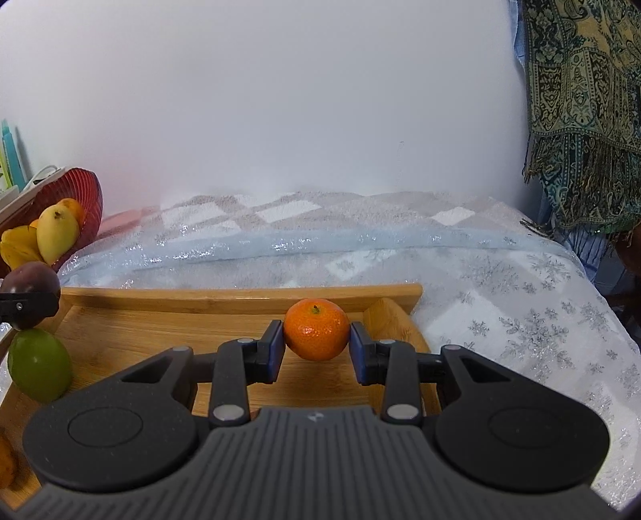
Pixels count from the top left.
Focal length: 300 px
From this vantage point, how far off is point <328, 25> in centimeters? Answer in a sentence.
The depth is 35.5 centimeters.
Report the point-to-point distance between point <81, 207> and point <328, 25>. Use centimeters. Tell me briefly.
Around 46.1 centimeters.
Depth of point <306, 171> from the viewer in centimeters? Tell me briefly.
Depth: 50.3 centimeters.
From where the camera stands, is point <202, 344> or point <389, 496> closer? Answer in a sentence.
Point <389, 496> is closer.
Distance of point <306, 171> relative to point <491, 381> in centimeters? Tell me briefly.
Looks like 47.4 centimeters.
